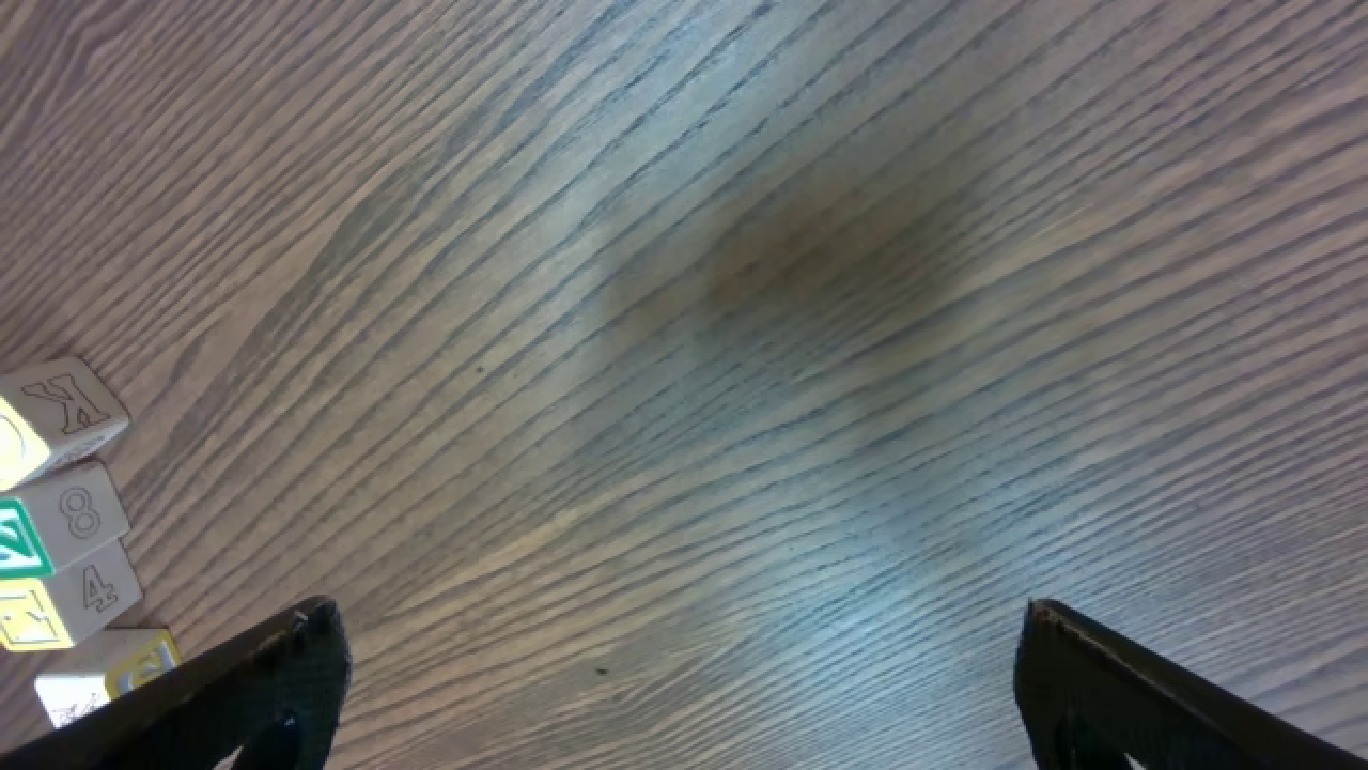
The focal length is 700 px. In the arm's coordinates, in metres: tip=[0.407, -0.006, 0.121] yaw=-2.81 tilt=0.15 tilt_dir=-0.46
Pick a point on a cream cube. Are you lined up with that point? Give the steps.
Cream cube: at (125, 655)
Where the gripper would land: (722, 363)
Gap right in the image ~ -0.227 m
Gap up in the image ~ -0.123 m
Image right, in the arm's axes = (cos(yaw), sin(yaw)) = (cos(-2.81), sin(-2.81)) = (-0.946, -0.326)
Image up, in the arm's axes = (-sin(yaw), cos(yaw)) = (0.326, -0.946)
Move = gap right * image right + gap up * image up = -0.227 * (-0.946, -0.326) + (-0.123) * (0.326, -0.946) = (0.175, 0.190) m
New position = tip + move = (0.407, -0.006) + (0.175, 0.190) = (0.582, 0.184) m
Length of the move = sqrt(0.175**2 + 0.190**2) = 0.258 m
Lined up (within 0.02 m)? 0.258 >= 0.02, so no
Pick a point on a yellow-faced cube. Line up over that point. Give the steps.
Yellow-faced cube: at (65, 606)
Where the gripper would land: (722, 363)
Gap right in the image ~ -0.233 m
Gap up in the image ~ -0.093 m
Image right, in the arm's axes = (cos(yaw), sin(yaw)) = (cos(-2.81), sin(-2.81)) = (-0.946, -0.326)
Image up, in the arm's axes = (-sin(yaw), cos(yaw)) = (0.326, -0.946)
Move = gap right * image right + gap up * image up = -0.233 * (-0.946, -0.326) + (-0.093) * (0.326, -0.946) = (0.190, 0.164) m
New position = tip + move = (0.407, -0.006) + (0.190, 0.164) = (0.597, 0.158) m
Length of the move = sqrt(0.190**2 + 0.164**2) = 0.251 m
Lined up before moving (within 0.02 m)? 0.251 >= 0.02, so no
